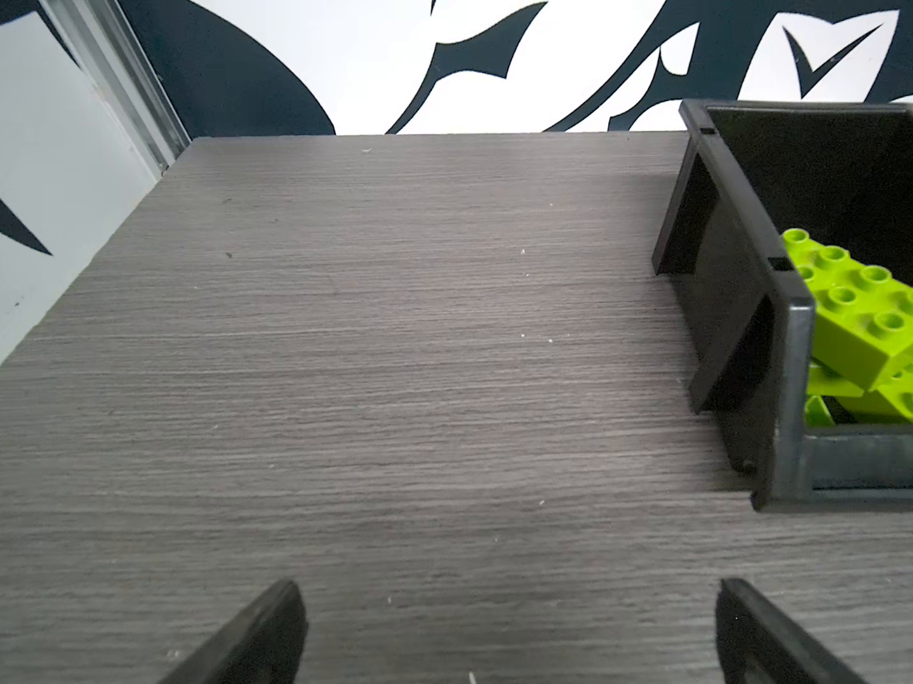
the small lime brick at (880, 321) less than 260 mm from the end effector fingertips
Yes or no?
Yes.
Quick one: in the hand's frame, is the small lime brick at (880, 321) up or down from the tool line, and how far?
Up 33 mm.
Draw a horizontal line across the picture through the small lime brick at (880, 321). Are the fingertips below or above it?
Below.
